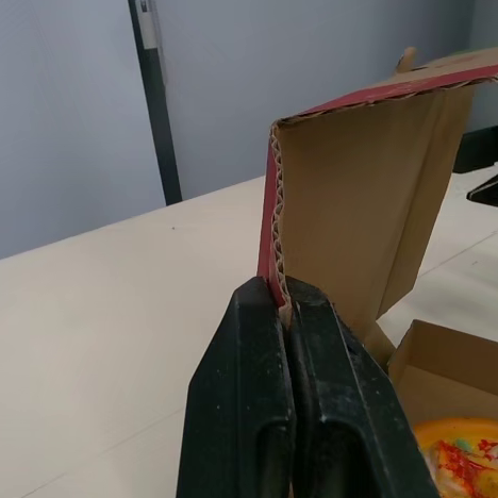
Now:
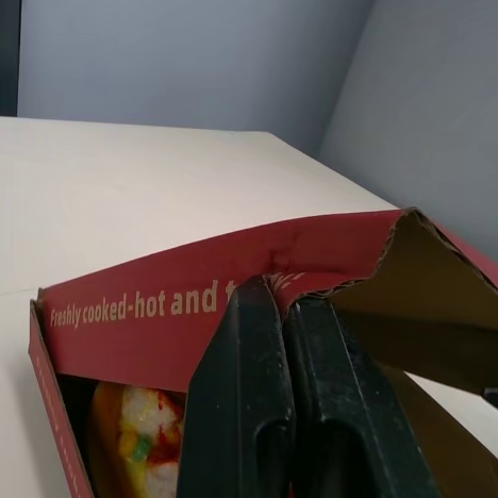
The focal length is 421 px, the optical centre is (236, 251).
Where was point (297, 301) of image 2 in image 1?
on the gripper
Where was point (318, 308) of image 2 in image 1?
on the gripper
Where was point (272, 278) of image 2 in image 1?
on the gripper
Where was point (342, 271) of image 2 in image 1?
on the gripper
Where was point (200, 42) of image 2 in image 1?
[316, 73]
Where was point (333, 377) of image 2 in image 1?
on the gripper
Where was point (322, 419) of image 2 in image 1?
on the gripper
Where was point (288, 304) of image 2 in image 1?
on the gripper
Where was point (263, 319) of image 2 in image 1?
on the gripper
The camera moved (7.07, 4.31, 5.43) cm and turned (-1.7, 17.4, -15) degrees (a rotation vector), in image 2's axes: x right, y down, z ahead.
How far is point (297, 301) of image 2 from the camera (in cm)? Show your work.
Same point in image 1: it moves with the camera, so can't triangulate
Depth ≈ 7.5 cm
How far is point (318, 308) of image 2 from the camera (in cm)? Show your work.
Same point in image 1: it moves with the camera, so can't triangulate
Depth ≈ 7.4 cm
